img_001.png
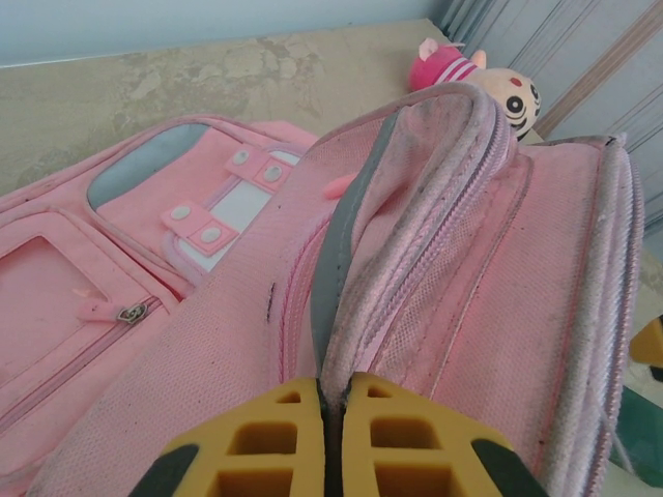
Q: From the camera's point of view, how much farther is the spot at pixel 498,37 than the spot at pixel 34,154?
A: ~35.3 cm
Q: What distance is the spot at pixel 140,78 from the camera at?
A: ~44.1 cm
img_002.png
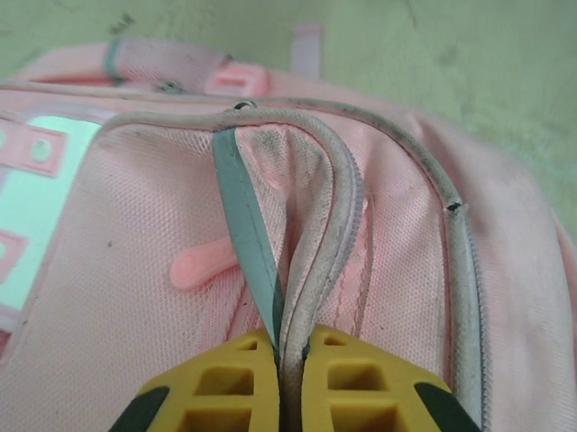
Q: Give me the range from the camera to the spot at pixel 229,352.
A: ~7.6 cm
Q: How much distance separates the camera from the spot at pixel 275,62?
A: ~30.9 cm
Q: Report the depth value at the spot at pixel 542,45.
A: ~28.8 cm
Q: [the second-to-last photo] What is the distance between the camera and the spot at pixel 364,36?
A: ~62.3 cm
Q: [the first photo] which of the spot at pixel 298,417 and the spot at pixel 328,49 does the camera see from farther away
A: the spot at pixel 328,49
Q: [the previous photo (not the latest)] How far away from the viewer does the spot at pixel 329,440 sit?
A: ~7.5 cm
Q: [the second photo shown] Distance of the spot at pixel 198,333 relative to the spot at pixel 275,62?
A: ~26.0 cm
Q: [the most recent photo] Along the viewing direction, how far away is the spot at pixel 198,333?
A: ~11.7 cm
